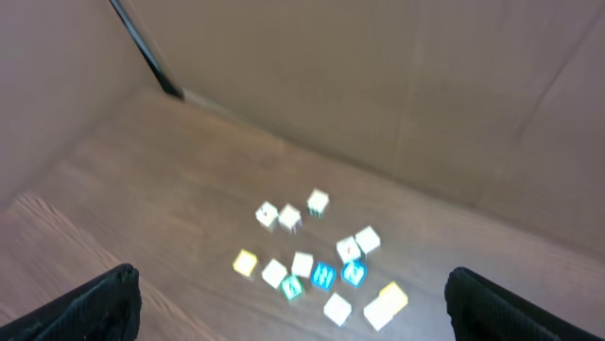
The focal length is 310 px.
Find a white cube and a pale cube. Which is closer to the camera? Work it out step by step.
White cube: at (337, 308), depth ≈ 43.4 cm
Pale cube: at (276, 271), depth ≈ 48.0 cm
Comparison: 43.4 < 48.0
Answer: white cube
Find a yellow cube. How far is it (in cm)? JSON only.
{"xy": [391, 292], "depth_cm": 43.4}
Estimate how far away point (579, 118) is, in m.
0.317
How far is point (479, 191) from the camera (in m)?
0.479
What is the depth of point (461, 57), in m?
0.337
